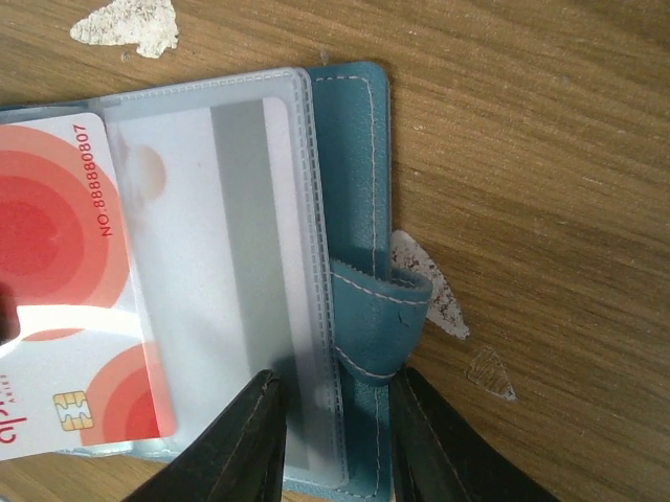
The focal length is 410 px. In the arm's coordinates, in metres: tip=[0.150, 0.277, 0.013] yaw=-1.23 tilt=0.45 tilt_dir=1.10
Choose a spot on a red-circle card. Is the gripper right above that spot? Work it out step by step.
Red-circle card: at (82, 382)
Going straight down, the gripper lands at: (338, 393)
Gap right in the image ≈ -0.067 m
Gap up in the image ≈ -0.002 m
Image right, in the arm's axes = (cos(yaw), sin(yaw)) = (cos(-1.23), sin(-1.23)) = (0.334, -0.942)
Image up, in the arm's axes = (-sin(yaw), cos(yaw)) = (0.942, 0.334)
Move = gap right · image right + gap up · image up = -0.067 · (0.334, -0.942) + (-0.002) · (0.942, 0.334) = (-0.024, 0.062) m
Goal = tip + move = (0.150, 0.277) + (-0.024, 0.062) = (0.126, 0.339) m
Distance to move = √((-0.024)² + 0.062²) = 0.066 m
Lined up (within 0.02 m)? 0.066 ≥ 0.02, so no
